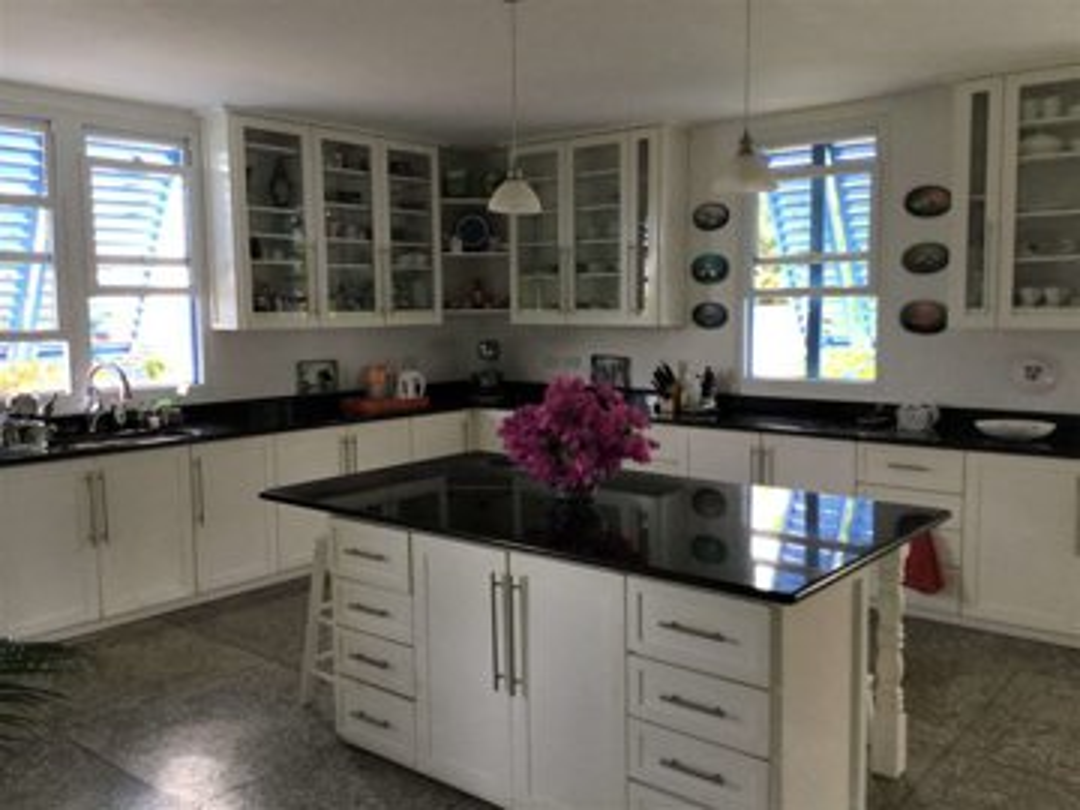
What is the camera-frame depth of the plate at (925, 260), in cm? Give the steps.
Edges: (900, 258), (949, 258)
Physical size parallel to the image plane ≈ 26.2 cm
Size in pixels = 949 - 900 = 49 px
Focal length ≈ 970 px
Distance from the camera = focal length * physical size / size in pixels = 970 * 26.2 / 49 = 518.7 cm
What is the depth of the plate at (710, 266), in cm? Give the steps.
Edges: (690, 268), (729, 268)
Physical size parallel to the image plane ≈ 24.7 cm
Size in pixels = 729 - 690 = 39 px
Distance from the camera = focal length * physical size / size in pixels = 970 * 24.7 / 39 = 614.3 cm
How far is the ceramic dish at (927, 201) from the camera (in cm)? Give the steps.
Edges: (903, 201), (952, 201)
Physical size parallel to the image plane ≈ 26.7 cm
Size in pixels = 952 - 903 = 49 px
Distance from the camera = focal length * physical size / size in pixels = 970 * 26.7 / 49 = 528.6 cm
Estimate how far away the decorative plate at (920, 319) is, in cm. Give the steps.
Edges: (899, 317), (948, 317)
Physical size parallel to the image plane ≈ 27.2 cm
Size in pixels = 948 - 899 = 49 px
Distance from the camera = focal length * physical size / size in pixels = 970 * 27.2 / 49 = 538.4 cm
